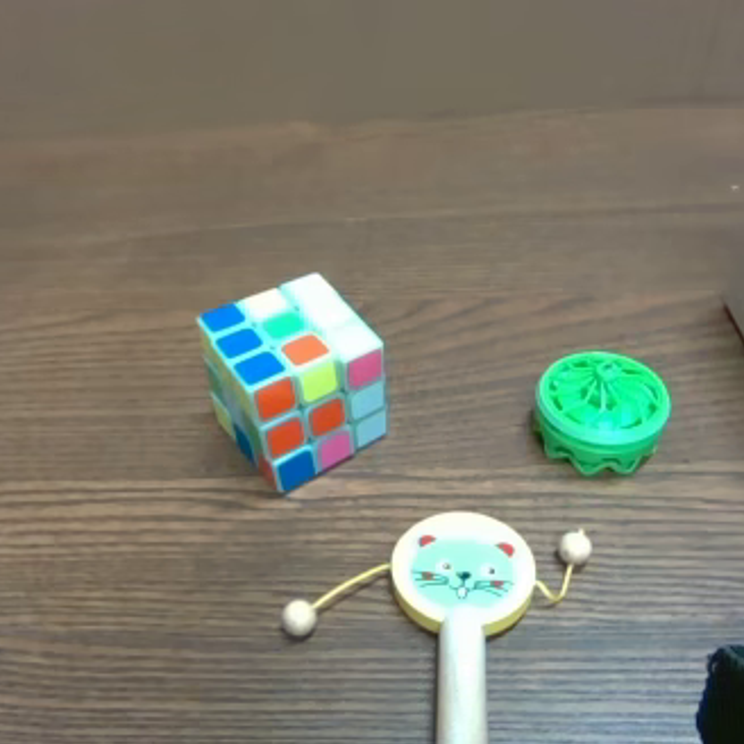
> Would shifting the cat-face rattle a little to the right in the picture bring it closer to the green wheel there?
Yes
> If the two objects switched spots, which would shift right in the camera's view, the cat-face rattle or the green wheel?
The cat-face rattle
> Which of the green wheel or the cat-face rattle sits with a smaller gap to the image's upper border?
The green wheel
